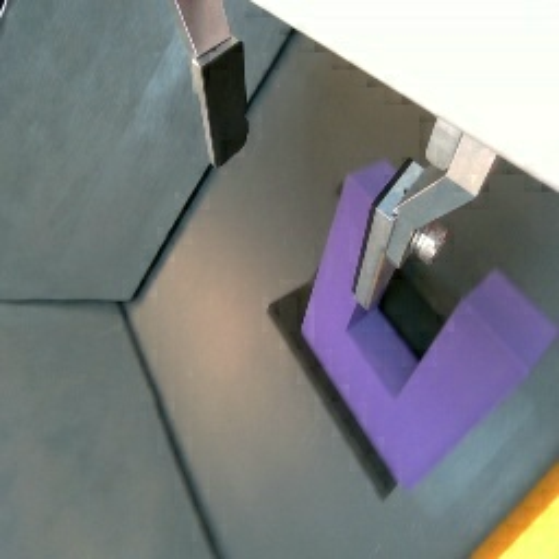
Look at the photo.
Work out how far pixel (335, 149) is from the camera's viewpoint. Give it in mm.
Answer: around 283 mm
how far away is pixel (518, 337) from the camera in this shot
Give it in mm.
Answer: around 133 mm
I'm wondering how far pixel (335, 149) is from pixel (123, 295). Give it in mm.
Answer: around 251 mm
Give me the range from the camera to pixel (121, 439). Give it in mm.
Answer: around 313 mm
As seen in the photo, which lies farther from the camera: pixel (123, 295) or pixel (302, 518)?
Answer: pixel (123, 295)
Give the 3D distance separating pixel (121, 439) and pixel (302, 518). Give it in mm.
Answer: around 175 mm
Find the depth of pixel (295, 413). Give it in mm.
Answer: around 268 mm
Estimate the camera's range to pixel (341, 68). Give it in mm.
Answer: around 291 mm
